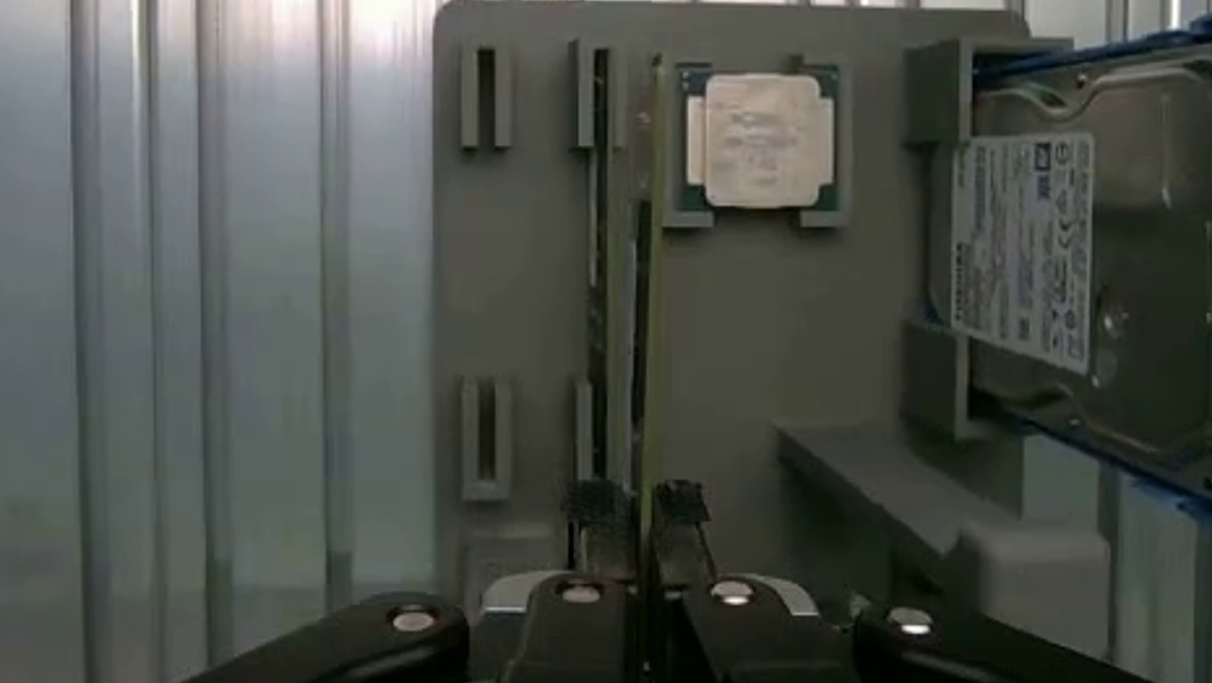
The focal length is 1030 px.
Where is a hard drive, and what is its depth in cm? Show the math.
Pixel: (1132, 280)
Endpoints: (1136, 56), (1136, 470)
Span in pixels = 470 - 56 = 414 px
True span ≈ 9.8 cm
Depth = focal length × true span / span in pixels = 1030 × 9.8 / 414 = 24.4 cm
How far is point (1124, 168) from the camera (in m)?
0.241
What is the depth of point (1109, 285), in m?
0.247
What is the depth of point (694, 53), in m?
0.337
